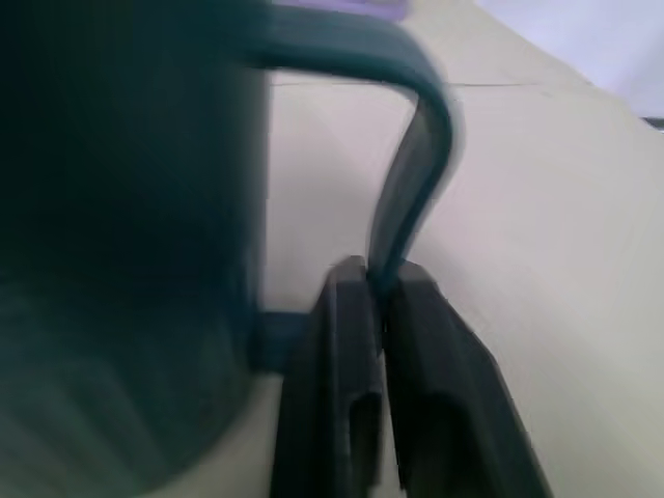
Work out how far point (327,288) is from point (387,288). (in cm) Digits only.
1.1
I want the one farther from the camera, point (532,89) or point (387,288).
point (532,89)
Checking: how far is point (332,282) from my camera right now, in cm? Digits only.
7.5
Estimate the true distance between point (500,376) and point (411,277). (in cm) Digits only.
2.1
